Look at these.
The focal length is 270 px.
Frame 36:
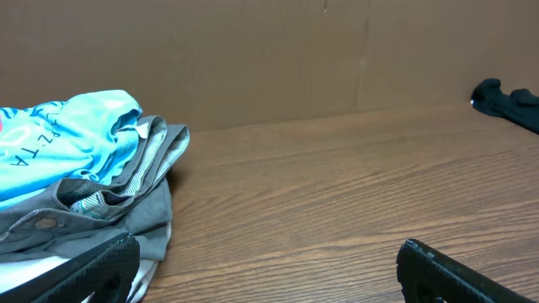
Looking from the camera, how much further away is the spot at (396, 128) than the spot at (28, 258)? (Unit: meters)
around 0.348 metres

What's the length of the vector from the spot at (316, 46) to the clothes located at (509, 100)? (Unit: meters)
around 0.488 metres

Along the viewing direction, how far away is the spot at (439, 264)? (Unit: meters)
around 0.074 metres

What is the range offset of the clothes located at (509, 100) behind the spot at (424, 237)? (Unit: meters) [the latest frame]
around 0.319 metres

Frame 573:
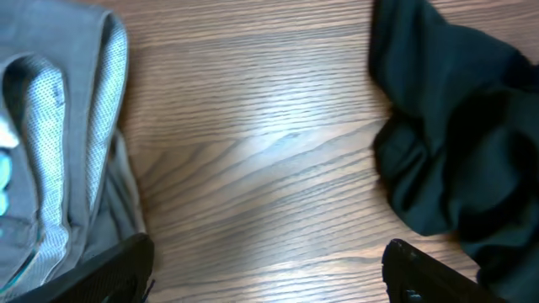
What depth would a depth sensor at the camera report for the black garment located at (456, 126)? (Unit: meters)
around 0.218 metres

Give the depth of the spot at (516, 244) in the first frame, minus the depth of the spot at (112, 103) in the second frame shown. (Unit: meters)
0.136 metres

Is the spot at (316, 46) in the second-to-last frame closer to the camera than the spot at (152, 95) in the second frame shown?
no

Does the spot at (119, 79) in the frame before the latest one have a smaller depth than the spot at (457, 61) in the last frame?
no

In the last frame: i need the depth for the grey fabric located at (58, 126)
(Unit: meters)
around 0.148 metres

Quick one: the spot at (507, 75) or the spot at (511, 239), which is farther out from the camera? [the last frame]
the spot at (507, 75)

